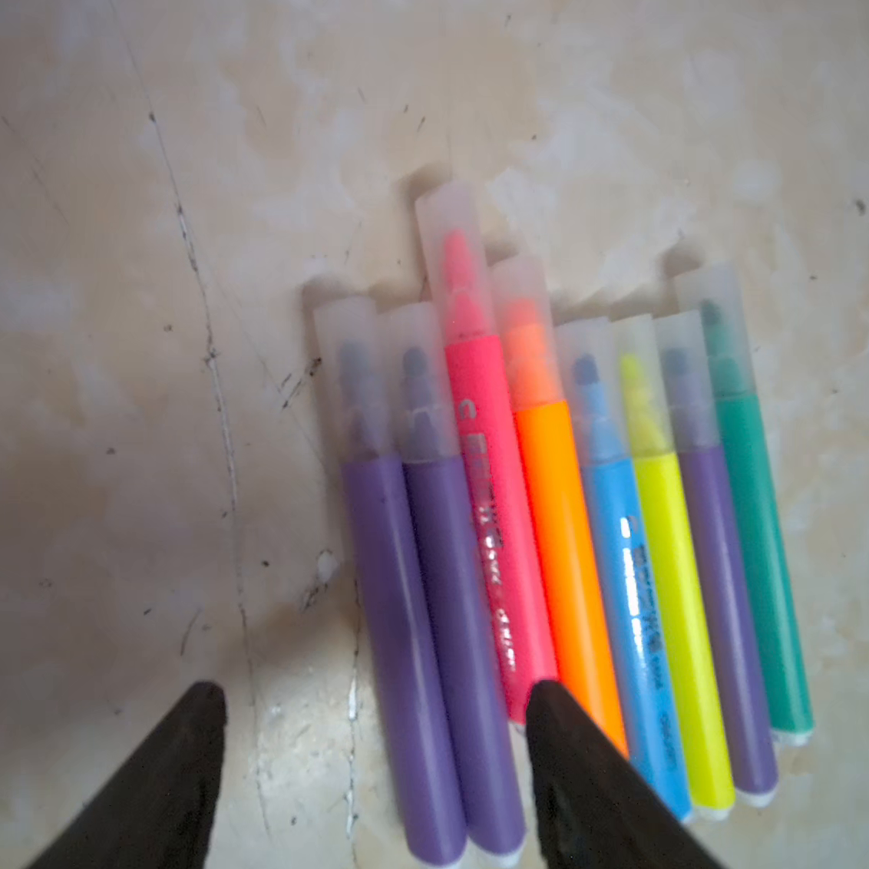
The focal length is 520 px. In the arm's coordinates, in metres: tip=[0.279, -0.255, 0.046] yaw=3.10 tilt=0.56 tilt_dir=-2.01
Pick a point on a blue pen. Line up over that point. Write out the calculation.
Blue pen: pixel (587, 355)
Going straight down, the gripper lands at: (337, 637)
Error right in the picture: about 0.064 m
Error up in the picture: about 0.068 m
Picture right, in the arm's axes = (cos(yaw), sin(yaw)) = (cos(3.10), sin(3.10)) = (-0.999, 0.042)
Picture up, in the arm's axes = (-sin(yaw), cos(yaw)) = (-0.042, -0.999)
Move = error right * picture right + error up * picture up = 0.064 * (-0.999, 0.042) + 0.068 * (-0.042, -0.999) = (-0.067, -0.065) m
Goal = tip + move = (0.279, -0.255) + (-0.067, -0.065) = (0.212, -0.320) m
Distance to move = sqrt((-0.067)^2 + (-0.065)^2) = 0.093 m
Lined up already (within 0.02 m)? 0.093 >= 0.02, so no
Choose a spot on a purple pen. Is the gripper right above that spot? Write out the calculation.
Purple pen: pixel (388, 566)
Going straight down, the gripper lands at: (337, 637)
Error right in the picture: about 0.010 m
Error up in the picture: about 0.019 m
Picture right, in the arm's axes = (cos(yaw), sin(yaw)) = (cos(3.10), sin(3.10)) = (-0.999, 0.042)
Picture up, in the arm's axes = (-sin(yaw), cos(yaw)) = (-0.042, -0.999)
Move = error right * picture right + error up * picture up = 0.010 * (-0.999, 0.042) + 0.019 * (-0.042, -0.999) = (-0.011, -0.019) m
Goal = tip + move = (0.279, -0.255) + (-0.011, -0.019) = (0.268, -0.274) m
Distance to move = sqrt((-0.011)^2 + (-0.019)^2) = 0.022 m
Lined up (within 0.02 m)? 0.022 >= 0.02, so no
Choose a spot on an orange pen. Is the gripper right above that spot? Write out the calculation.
Orange pen: pixel (520, 294)
Going straight down, the gripper lands at: (337, 637)
Error right in the picture: about 0.045 m
Error up in the picture: about 0.082 m
Picture right, in the arm's axes = (cos(yaw), sin(yaw)) = (cos(3.10), sin(3.10)) = (-0.999, 0.042)
Picture up, in the arm's axes = (-sin(yaw), cos(yaw)) = (-0.042, -0.999)
Move = error right * picture right + error up * picture up = 0.045 * (-0.999, 0.042) + 0.082 * (-0.042, -0.999) = (-0.048, -0.080) m
Goal = tip + move = (0.279, -0.255) + (-0.048, -0.080) = (0.231, -0.335) m
Distance to move = sqrt((-0.048)^2 + (-0.080)^2) = 0.093 m
Lined up (within 0.02 m)? 0.093 >= 0.02, so no
